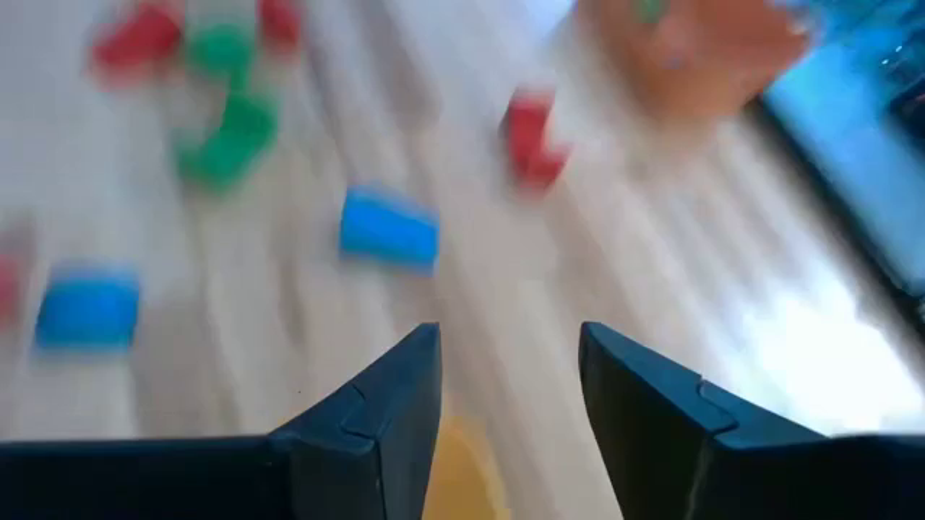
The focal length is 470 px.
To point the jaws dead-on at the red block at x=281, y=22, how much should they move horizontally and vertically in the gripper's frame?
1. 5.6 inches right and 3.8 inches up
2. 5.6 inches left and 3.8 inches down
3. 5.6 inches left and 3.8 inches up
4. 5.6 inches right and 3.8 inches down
3
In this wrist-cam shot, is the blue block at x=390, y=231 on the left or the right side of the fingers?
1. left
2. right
1
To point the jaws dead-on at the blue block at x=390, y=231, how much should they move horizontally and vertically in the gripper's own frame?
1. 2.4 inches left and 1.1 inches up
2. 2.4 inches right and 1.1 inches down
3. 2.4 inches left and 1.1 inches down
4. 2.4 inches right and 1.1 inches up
3
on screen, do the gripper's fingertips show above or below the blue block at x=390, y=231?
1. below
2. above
1
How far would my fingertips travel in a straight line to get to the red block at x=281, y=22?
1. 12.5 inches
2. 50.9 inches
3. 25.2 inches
1
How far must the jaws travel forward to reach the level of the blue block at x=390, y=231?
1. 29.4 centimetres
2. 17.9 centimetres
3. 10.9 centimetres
2
